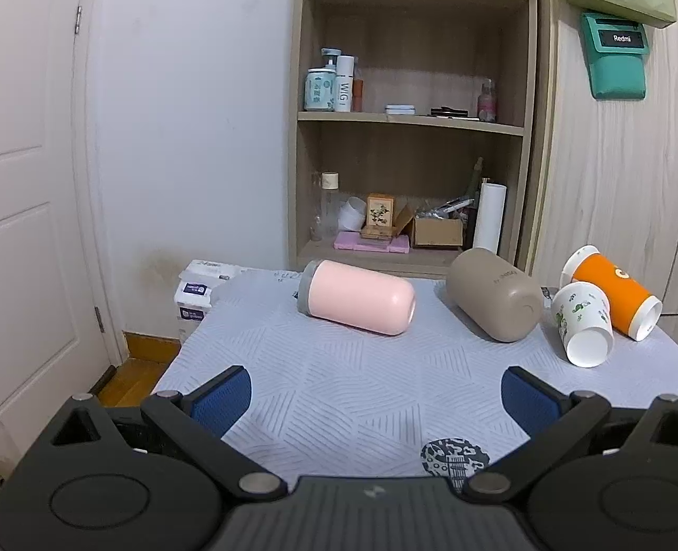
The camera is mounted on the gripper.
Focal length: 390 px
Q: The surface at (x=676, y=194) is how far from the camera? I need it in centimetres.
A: 60.1 cm
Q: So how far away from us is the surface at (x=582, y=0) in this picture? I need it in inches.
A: 18.4 in
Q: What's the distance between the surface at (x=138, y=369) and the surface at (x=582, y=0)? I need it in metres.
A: 1.809 m
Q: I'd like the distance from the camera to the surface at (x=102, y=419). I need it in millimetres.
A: 76 mm
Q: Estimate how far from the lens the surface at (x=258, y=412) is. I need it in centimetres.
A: 28.8 cm
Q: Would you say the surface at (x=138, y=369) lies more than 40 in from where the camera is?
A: yes
